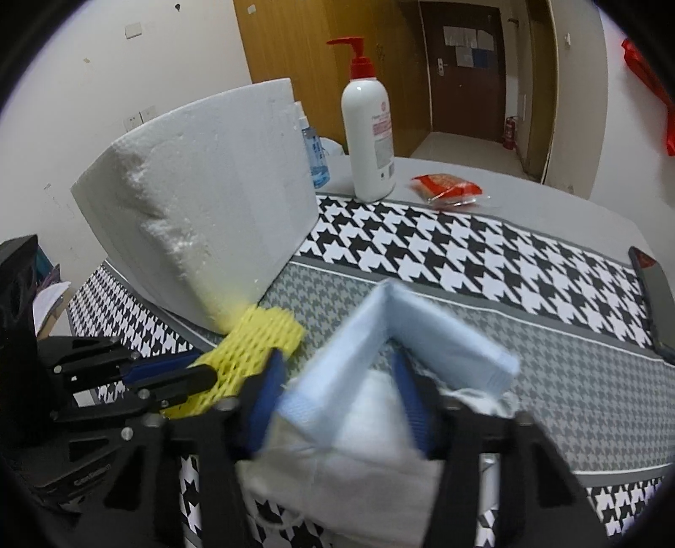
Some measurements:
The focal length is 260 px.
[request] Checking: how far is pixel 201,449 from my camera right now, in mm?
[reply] I'd say 53 millimeters.
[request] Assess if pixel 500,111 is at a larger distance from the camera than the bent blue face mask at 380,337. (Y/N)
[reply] Y
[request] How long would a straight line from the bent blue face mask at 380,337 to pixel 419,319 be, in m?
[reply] It comes to 0.027 meters.
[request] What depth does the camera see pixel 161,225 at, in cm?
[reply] I'd estimate 11.4 centimeters.
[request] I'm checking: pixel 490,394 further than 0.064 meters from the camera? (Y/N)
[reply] Y
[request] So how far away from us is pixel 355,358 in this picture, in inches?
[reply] 4.6 inches.
